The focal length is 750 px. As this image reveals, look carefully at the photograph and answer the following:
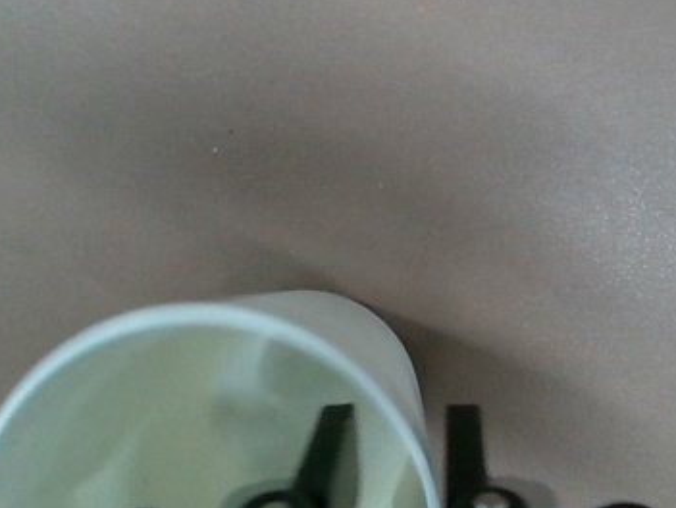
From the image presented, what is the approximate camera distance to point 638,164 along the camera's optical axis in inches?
7.02

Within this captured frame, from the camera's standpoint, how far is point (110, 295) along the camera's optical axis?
0.21 meters

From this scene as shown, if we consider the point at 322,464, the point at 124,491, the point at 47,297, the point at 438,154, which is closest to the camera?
the point at 322,464

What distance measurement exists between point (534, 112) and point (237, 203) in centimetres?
8.0

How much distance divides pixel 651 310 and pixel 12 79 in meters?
0.18

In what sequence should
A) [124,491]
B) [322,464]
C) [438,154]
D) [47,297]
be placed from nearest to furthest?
[322,464]
[124,491]
[438,154]
[47,297]

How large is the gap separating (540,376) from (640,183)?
55 mm

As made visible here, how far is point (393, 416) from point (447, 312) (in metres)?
0.07

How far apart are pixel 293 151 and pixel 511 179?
5.6cm

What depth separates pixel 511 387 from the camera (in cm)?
19.0

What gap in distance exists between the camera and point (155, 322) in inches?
5.71

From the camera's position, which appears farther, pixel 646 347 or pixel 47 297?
pixel 47 297

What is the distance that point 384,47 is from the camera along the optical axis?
0.613 ft

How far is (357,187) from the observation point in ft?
0.63

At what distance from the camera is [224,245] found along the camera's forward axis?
7.87 inches

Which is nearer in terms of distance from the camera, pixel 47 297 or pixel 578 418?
pixel 578 418

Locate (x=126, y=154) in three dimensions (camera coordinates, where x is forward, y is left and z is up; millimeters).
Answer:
(202, 54, 26)

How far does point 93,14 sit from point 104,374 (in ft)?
0.32

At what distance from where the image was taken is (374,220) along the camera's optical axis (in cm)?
19.2

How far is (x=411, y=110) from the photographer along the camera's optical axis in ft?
0.61

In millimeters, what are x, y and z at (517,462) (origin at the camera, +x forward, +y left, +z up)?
(192, -46, -53)

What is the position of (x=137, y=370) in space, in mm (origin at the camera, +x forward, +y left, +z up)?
(168, 42, -24)

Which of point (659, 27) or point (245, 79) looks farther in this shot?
point (245, 79)
